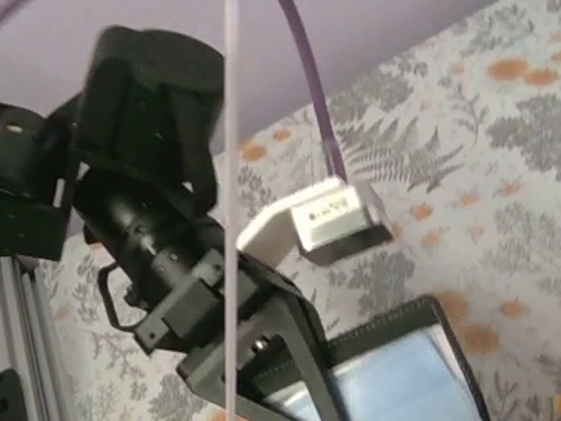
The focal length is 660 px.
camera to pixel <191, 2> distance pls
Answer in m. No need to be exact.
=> 0.73 m, roughly.
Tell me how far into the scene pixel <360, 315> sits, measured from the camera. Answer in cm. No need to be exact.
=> It's roughly 56 cm from the lens.
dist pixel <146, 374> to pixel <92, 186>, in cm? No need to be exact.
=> About 27 cm, straight-line.
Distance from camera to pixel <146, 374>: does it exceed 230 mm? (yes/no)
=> yes
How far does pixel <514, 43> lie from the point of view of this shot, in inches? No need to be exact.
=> That's 30 in.
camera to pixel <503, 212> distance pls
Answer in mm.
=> Maybe 596 mm.
